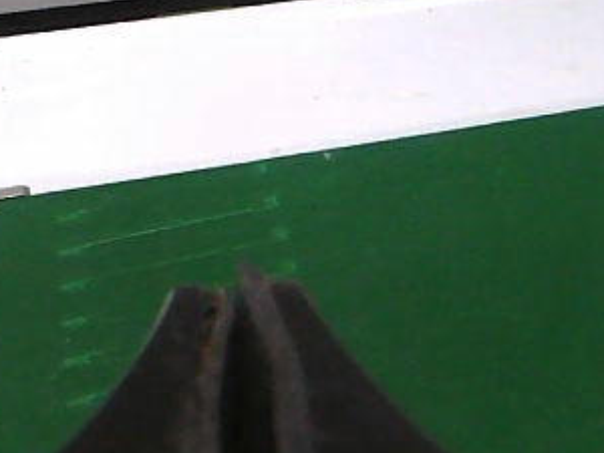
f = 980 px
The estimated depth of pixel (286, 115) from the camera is 48.8 centimetres.
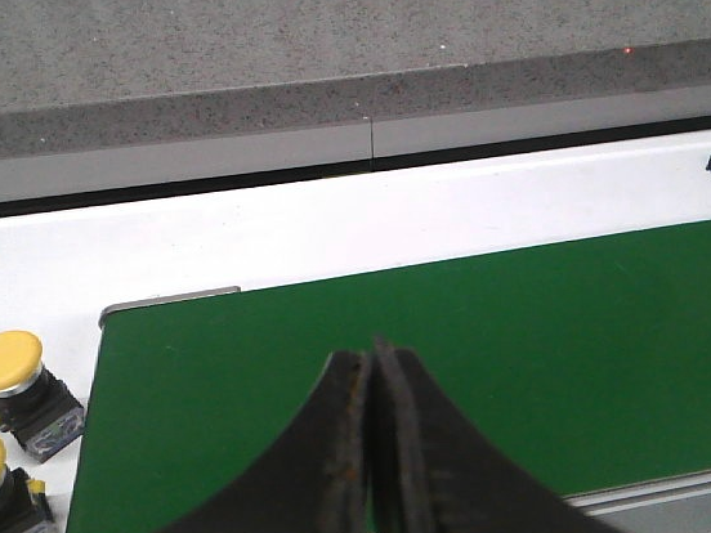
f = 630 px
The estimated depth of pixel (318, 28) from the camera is 54.5 centimetres.
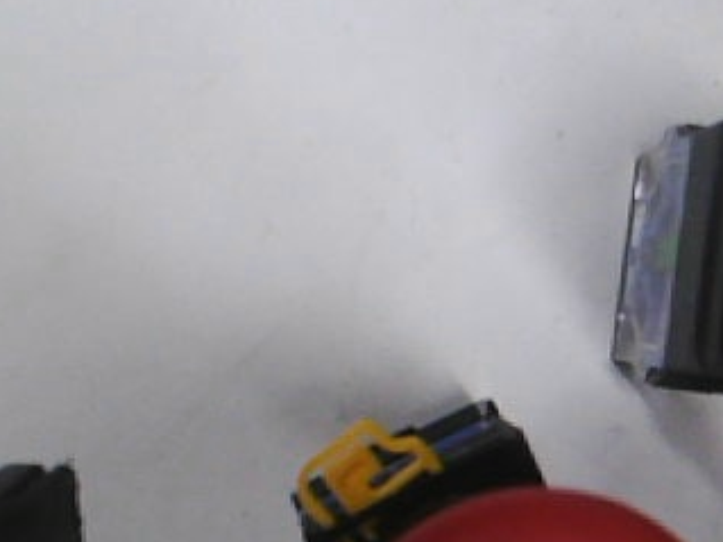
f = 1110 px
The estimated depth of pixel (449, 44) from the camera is 17.0 centimetres.
